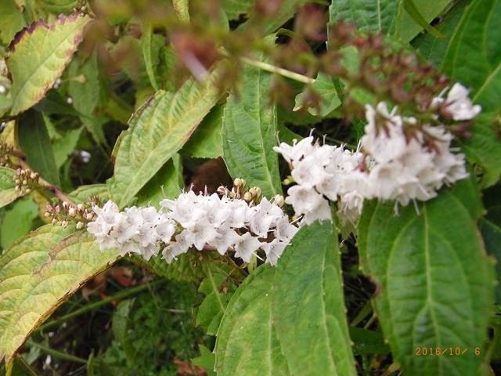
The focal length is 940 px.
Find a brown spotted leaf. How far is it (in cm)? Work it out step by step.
Location: (41, 57)
Edges: (10, 111), (76, 12)
Span in pixels = √((76 - 10)² + (111 - 12)²) = 119 px
Real span ≈ 4.9 cm
Depth = focal length × real span / span in pixels = 940 × 4.9 / 119 = 38.7 cm
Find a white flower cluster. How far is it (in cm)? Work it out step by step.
Location: (196, 226)
Edges: (88, 226), (296, 228)
Span in pixels = √((296 - 88)² + (228 - 226)²) = 208 px
Real span ≈ 6.8 cm
Depth = focal length × real span / span in pixels = 940 × 6.8 / 208 = 30.7 cm
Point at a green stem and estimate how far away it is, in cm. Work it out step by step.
Location: (96, 305)
Edges: (37, 330), (160, 280)
Span in pixels = √((160 - 37)² + (330 - 280)²) = 133 px
Real span ≈ 6.4 cm
Depth = focal length × real span / span in pixels = 940 × 6.4 / 133 = 45.2 cm
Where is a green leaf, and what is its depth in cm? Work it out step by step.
Location: (160, 134)
Edges: (111, 193), (216, 68)
Span in pixels = √((216 - 111)² + (193 - 68)²) = 163 px
Real span ≈ 6.2 cm
Depth = focal length × real span / span in pixels = 940 × 6.2 / 163 = 35.8 cm
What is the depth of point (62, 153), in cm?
46.9
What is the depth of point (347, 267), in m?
0.412
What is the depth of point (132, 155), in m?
0.358
